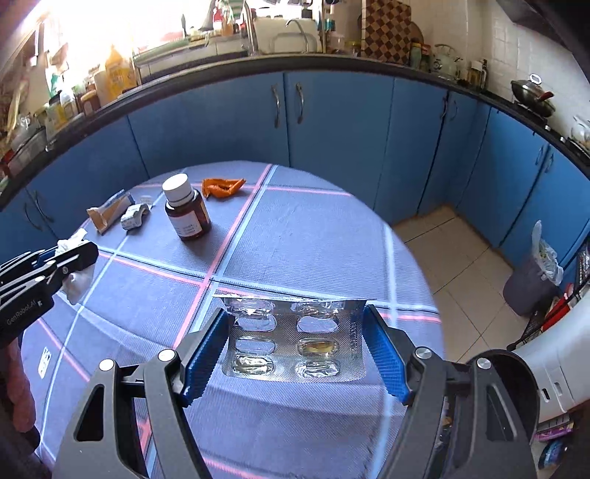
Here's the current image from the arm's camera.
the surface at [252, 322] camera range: 12 cm
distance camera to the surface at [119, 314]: 18 cm
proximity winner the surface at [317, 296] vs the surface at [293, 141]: the surface at [317, 296]
